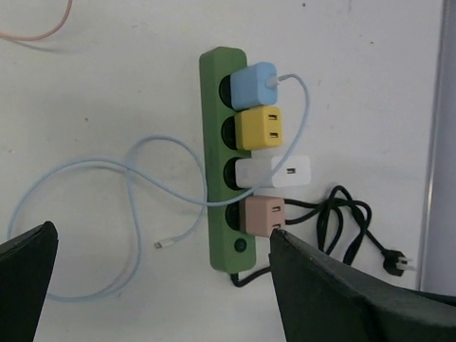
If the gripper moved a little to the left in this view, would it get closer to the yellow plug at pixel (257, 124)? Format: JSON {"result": "no"}
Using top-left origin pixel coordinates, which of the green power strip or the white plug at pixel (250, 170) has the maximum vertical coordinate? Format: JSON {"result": "the green power strip"}
